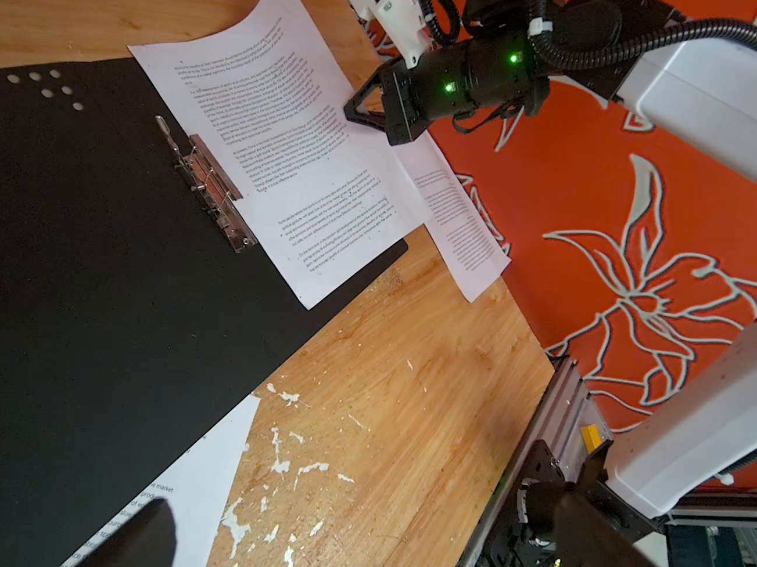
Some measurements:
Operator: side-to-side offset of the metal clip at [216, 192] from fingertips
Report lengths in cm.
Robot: left by 13.8
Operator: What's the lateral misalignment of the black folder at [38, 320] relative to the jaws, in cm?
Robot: left by 21.8
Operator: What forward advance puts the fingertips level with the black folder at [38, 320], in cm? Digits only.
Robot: 17.1
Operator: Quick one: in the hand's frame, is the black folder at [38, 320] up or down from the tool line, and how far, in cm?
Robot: down by 4.6
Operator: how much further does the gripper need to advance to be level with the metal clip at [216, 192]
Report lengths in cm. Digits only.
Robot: 32.4
